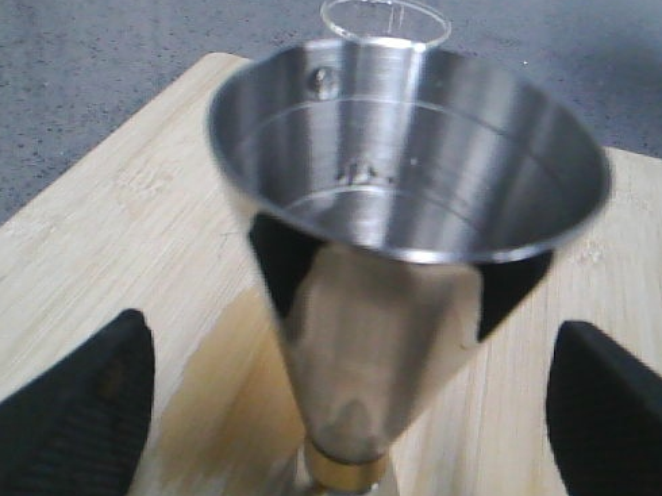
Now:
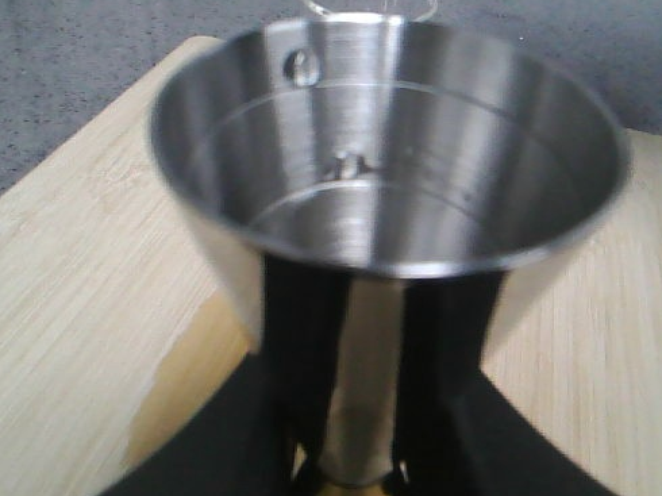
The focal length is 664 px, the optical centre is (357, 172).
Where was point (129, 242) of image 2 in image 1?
[154, 247]
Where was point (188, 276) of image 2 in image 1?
[211, 281]
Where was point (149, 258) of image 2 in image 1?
[174, 263]
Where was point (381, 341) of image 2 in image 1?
moved
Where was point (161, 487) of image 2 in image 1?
on the gripper
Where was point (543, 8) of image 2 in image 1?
[546, 34]
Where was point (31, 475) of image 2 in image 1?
hidden
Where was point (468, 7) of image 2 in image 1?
[473, 31]
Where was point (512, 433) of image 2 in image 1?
on the gripper
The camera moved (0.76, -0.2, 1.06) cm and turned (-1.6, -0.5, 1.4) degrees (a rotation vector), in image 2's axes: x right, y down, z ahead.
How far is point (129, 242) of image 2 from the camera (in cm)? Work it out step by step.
Same point in image 1: (154, 247)
Lens distortion: small
Corrected for the turn = (154, 247) rotated by (1.6, 0.5, -1.4) degrees = (163, 233)
Disparity in x = 163 - 129 = 34 px
Pixels from centre = 163 - 357 = -194 px
Depth = (focal length * move right - pixels from centre * move ahead) / disparity = (664 * 0.76 - (-194) * 1.06) / 34 = (504.64 - (-205.64)) / 34 = 710.28 / 34 = 20.9 cm
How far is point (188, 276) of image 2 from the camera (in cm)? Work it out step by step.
Same point in image 1: (211, 281)
Lens distortion: small
Corrected for the turn = (211, 281) rotated by (1.6, 0.5, -1.4) degrees = (220, 265)
Disparity in x = 220 - 188 = 32 px
Pixels from centre = 220 - 357 = -137 px
Depth = (focal length * move right - pixels from centre * move ahead) / disparity = (664 * 0.76 - (-137) * 1.06) / 32 = (504.64 - (-145.22)) / 32 = 649.86 / 32 = 20.3 cm
